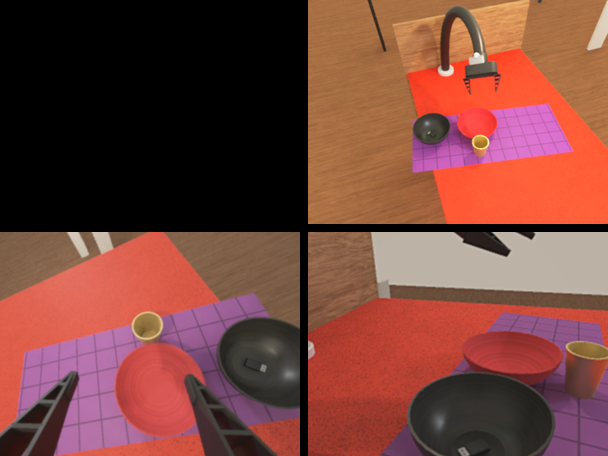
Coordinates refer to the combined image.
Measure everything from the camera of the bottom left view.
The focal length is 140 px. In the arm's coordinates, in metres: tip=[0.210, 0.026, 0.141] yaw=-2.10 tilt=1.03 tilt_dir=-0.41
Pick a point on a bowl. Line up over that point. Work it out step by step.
Bowl: at (156, 389)
Going straight down, the gripper lands at: (150, 388)
Error right in the picture ≈ 0.016 m
Error up in the picture ≈ -0.005 m
Picture right, in the arm's axes = (cos(yaw), sin(yaw)) = (cos(-2.10), sin(-2.10)) = (-0.505, -0.863)
Picture up, in the arm's axes = (-sin(yaw), cos(yaw)) = (0.863, -0.505)
Move = error right * picture right + error up * picture up = 0.016 * (-0.505, -0.863) + (-0.005) * (0.863, -0.505) = (-0.012, -0.011) m
New position = tip + move = (0.210, 0.026) + (-0.012, -0.011) = (0.198, 0.015) m
Distance to move = sqrt((-0.012)^2 + (-0.011)^2) = 0.016 m
Lined up already (within 0.02 m)? 0.016 < 0.02, so yes
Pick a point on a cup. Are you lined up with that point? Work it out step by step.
Cup: at (147, 327)
Going straight down, the gripper lands at: (150, 388)
Error right in the picture ≈ 0.000 m
Error up in the picture ≈ 0.148 m
Picture right, in the arm's axes = (cos(yaw), sin(yaw)) = (cos(-2.10), sin(-2.10)) = (-0.505, -0.863)
Picture up, in the arm's axes = (-sin(yaw), cos(yaw)) = (0.863, -0.505)
Move = error right * picture right + error up * picture up = 0.000 * (-0.505, -0.863) + 0.148 * (0.863, -0.505) = (0.128, -0.075) m
New position = tip + move = (0.210, 0.026) + (0.128, -0.075) = (0.338, -0.049) m
Distance to move = sqrt(0.128^2 + (-0.075)^2) = 0.148 m
Lined up (within 0.02 m)? 0.148 >= 0.02, so no
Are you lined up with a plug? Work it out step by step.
Plug: at (254, 365)
Going straight down, the gripper lands at: (150, 388)
Error right in the picture ≈ 0.219 m
Error up in the picture ≈ 0.048 m
Picture right, in the arm's axes = (cos(yaw), sin(yaw)) = (cos(-2.10), sin(-2.10)) = (-0.505, -0.863)
Picture up, in the arm's axes = (-sin(yaw), cos(yaw)) = (0.863, -0.505)
Move = error right * picture right + error up * picture up = 0.219 * (-0.505, -0.863) + 0.048 * (0.863, -0.505) = (-0.069, -0.213) m
New position = tip + move = (0.210, 0.026) + (-0.069, -0.213) = (0.141, -0.187) m
Distance to move = sqrt((-0.069)^2 + (-0.213)^2) = 0.224 m
Lined up (within 0.02 m)? 0.224 >= 0.02, so no
